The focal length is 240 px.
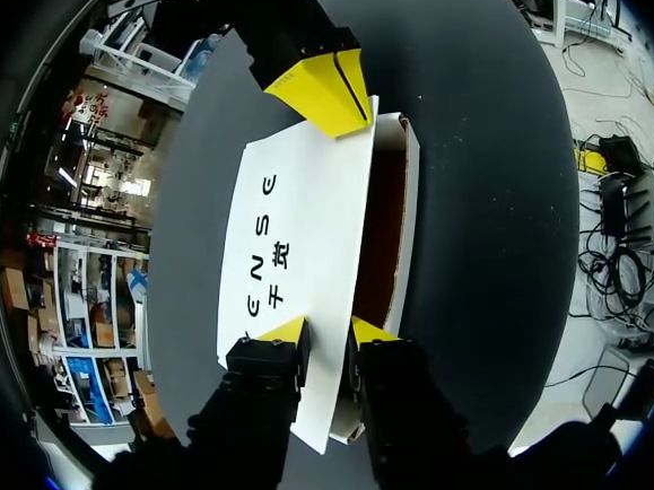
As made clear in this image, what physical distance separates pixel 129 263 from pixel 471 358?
289.1 centimetres

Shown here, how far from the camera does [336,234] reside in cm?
10.7

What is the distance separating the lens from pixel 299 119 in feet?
0.68

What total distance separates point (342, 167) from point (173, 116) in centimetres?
452.4

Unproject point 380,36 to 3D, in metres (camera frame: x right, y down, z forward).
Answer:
(0.053, -0.205, 0.165)

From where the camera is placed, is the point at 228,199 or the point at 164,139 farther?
the point at 164,139

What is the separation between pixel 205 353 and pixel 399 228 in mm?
300

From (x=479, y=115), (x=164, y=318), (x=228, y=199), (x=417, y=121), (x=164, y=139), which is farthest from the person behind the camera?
(x=164, y=139)

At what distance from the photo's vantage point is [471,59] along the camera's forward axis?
0.12 m

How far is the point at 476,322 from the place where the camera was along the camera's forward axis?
0.11m

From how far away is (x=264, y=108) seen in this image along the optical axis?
245 mm

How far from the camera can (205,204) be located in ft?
0.98

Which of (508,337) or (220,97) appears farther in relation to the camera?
(220,97)

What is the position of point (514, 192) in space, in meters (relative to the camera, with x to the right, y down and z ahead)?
(0.111, -0.029, 0.106)

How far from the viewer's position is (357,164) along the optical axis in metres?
0.11

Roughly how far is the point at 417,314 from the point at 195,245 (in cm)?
29.5

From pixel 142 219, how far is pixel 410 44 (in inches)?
177.97

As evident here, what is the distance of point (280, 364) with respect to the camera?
7.0cm

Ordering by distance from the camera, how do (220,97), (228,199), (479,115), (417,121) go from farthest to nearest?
(220,97)
(228,199)
(417,121)
(479,115)

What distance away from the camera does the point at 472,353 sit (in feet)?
0.37

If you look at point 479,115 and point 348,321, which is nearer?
point 348,321

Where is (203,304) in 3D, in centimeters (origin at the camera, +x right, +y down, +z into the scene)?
(-16.1, 8.0, 27.8)

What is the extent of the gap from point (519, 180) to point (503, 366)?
112mm
